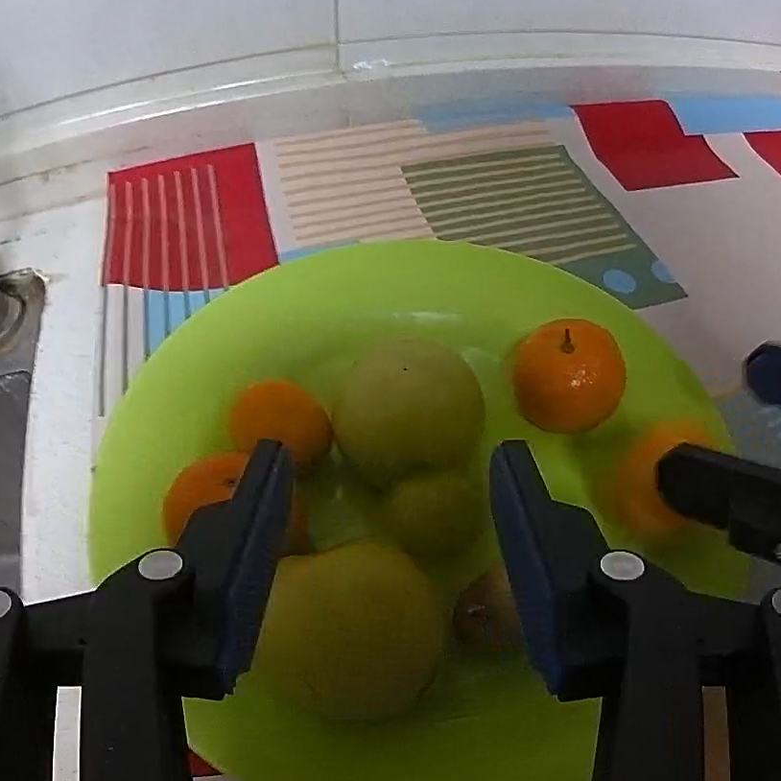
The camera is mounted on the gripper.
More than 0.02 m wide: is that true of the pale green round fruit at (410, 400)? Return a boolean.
True
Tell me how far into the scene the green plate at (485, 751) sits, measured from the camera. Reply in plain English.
The depth of the green plate at (485, 751) is 0.122 m.
